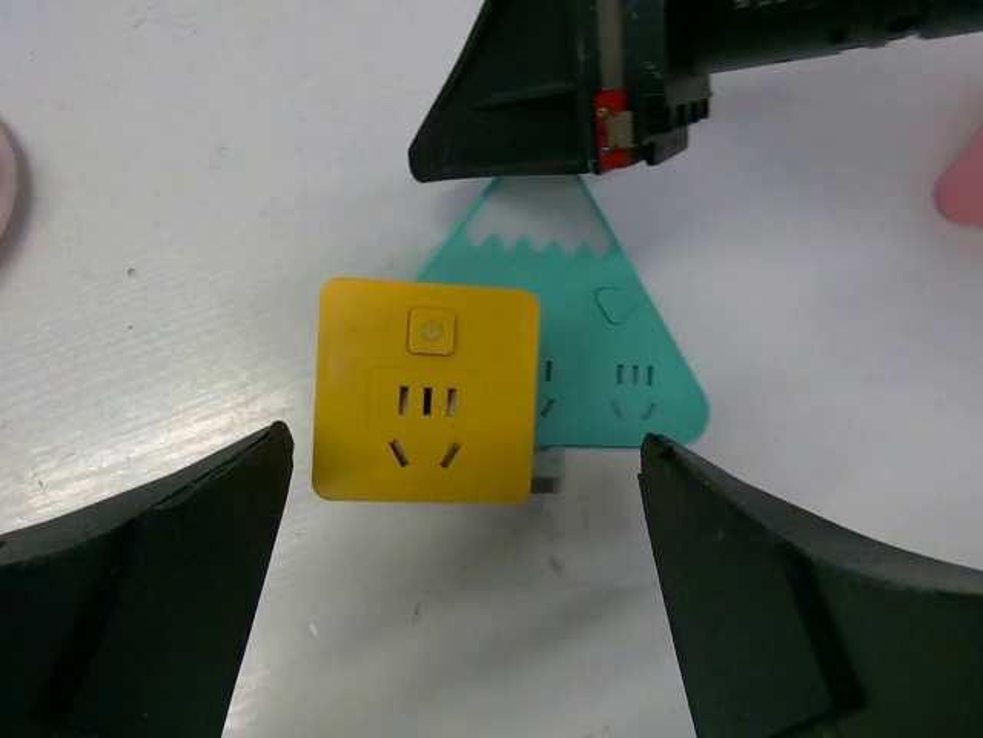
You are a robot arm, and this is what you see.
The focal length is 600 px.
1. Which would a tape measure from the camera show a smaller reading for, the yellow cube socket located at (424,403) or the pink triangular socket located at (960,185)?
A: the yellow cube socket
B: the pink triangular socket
A
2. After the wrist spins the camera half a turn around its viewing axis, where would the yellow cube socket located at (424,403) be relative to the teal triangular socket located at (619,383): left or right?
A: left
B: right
B
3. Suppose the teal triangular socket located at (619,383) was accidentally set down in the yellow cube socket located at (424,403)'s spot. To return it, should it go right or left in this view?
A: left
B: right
B
